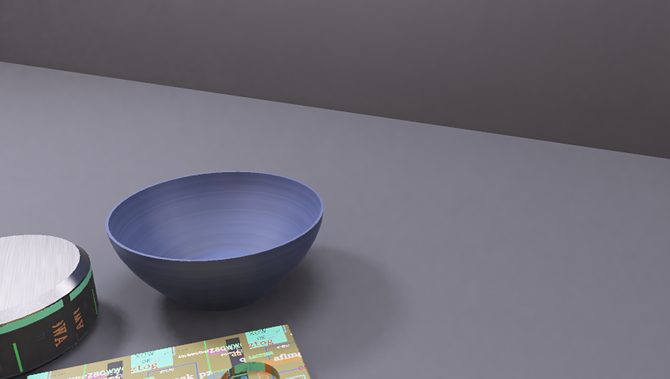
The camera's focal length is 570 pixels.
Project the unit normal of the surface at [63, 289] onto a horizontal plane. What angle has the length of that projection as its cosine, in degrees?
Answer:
~45°
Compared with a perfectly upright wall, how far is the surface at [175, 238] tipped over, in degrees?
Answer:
~39°
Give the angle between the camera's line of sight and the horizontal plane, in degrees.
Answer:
~23°
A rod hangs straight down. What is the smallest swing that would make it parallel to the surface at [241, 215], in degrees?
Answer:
~35°
